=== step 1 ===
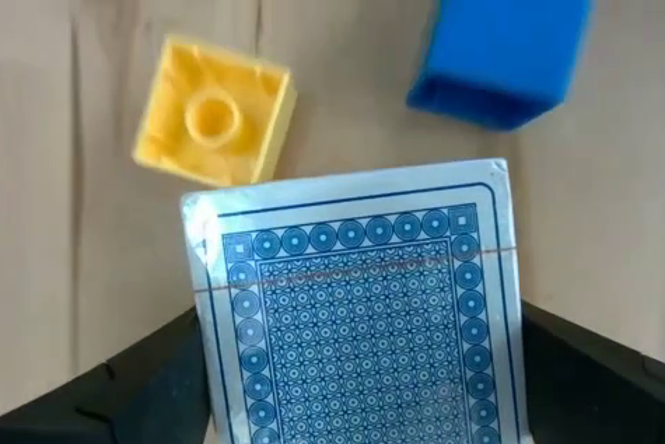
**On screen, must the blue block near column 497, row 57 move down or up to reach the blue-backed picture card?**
down

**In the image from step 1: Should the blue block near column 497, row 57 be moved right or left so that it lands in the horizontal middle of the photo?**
left

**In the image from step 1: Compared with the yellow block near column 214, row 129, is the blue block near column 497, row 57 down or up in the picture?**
up

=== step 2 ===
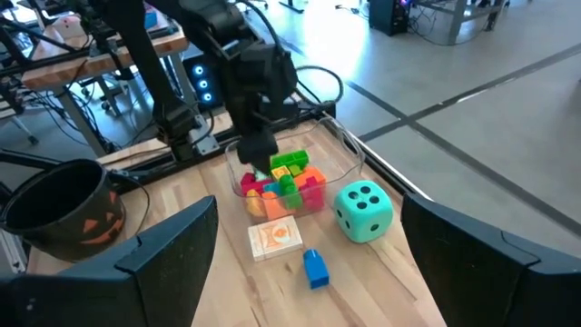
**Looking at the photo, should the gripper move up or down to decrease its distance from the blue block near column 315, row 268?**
down

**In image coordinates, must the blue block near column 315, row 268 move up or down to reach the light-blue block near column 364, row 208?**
up

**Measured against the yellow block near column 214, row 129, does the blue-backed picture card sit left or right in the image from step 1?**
right

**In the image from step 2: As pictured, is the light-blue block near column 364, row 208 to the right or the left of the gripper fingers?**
right

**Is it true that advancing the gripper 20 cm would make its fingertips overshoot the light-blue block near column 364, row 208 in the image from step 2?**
nope

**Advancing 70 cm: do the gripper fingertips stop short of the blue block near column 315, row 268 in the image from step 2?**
nope

